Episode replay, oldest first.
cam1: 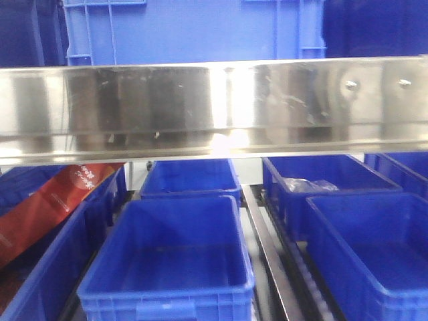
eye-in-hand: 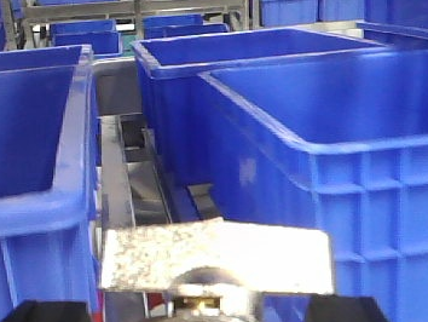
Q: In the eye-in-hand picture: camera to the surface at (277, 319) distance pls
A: 18.4 in
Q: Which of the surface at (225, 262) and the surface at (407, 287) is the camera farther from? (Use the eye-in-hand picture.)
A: the surface at (407, 287)
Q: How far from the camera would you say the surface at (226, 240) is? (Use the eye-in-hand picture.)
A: 4.3 in
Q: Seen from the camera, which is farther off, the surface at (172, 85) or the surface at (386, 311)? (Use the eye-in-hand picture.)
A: the surface at (172, 85)
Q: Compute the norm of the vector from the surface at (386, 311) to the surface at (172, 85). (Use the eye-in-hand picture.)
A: 17.1 in
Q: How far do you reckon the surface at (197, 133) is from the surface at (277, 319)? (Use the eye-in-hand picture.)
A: 14.0 in
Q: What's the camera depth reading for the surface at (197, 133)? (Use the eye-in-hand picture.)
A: 30.6 in
